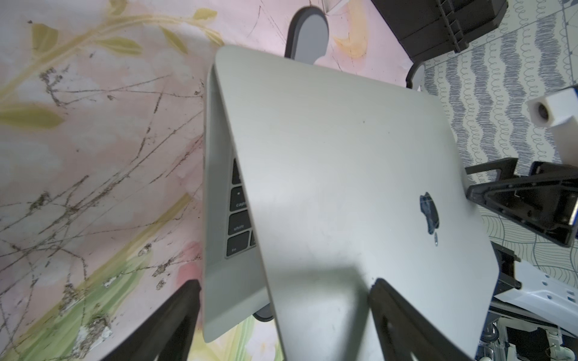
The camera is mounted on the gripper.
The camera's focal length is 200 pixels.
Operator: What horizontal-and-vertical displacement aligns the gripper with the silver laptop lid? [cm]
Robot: 3.4 centimeters right, 5.1 centimeters up.
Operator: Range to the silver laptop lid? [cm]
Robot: About 11.7 centimeters.
